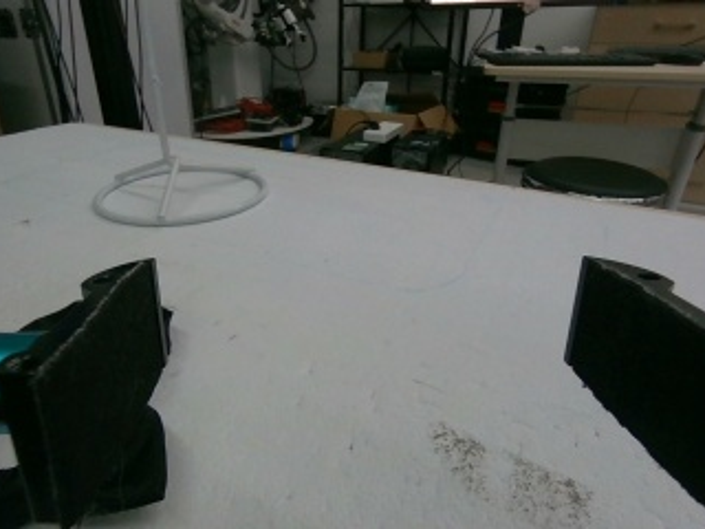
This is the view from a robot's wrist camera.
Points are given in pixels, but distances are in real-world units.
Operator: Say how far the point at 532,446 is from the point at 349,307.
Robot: Roughly 10.5 centimeters
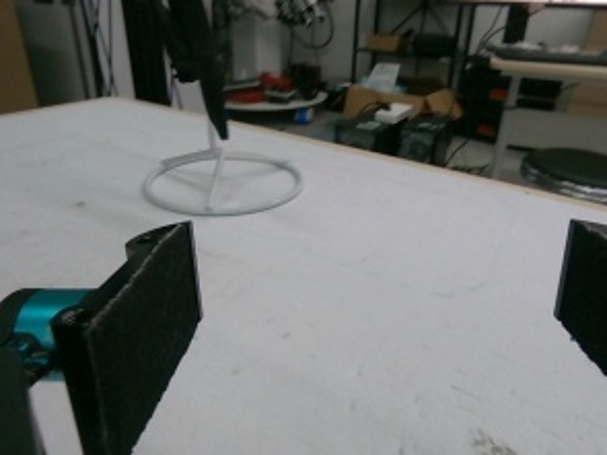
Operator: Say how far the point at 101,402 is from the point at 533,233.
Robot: Roughly 33.4 centimeters
